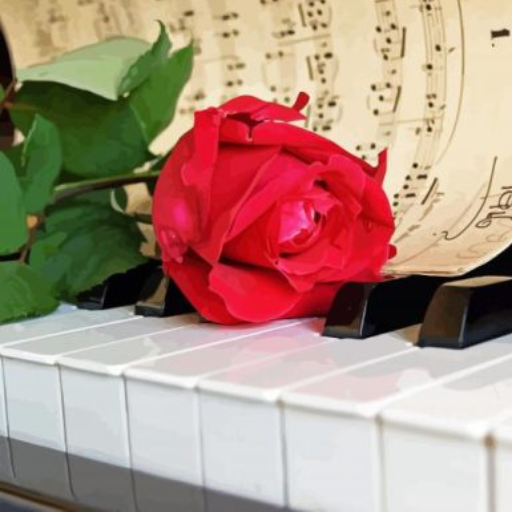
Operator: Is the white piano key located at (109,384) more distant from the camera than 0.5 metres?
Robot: nope
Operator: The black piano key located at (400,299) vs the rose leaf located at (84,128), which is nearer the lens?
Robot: the black piano key
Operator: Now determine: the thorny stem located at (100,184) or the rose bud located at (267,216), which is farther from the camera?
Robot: the thorny stem
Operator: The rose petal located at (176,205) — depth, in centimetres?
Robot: ~39.8 centimetres
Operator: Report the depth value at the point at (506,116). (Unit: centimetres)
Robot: ~45.7 centimetres
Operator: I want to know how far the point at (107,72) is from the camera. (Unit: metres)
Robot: ~0.476 metres
